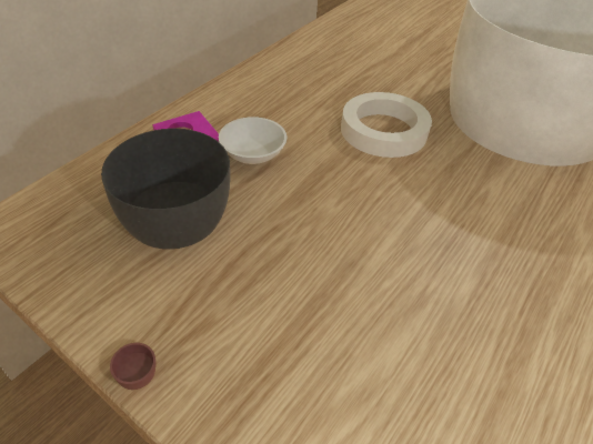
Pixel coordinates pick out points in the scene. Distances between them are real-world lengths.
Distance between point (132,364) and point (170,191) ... 21.1 cm
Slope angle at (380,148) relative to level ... 90°
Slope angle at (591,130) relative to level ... 82°
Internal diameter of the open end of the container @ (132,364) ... 3.2 cm
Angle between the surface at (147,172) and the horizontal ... 75°
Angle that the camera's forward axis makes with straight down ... 44°
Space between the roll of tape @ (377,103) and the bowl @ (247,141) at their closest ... 8.0 cm
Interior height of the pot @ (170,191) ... 6.5 cm
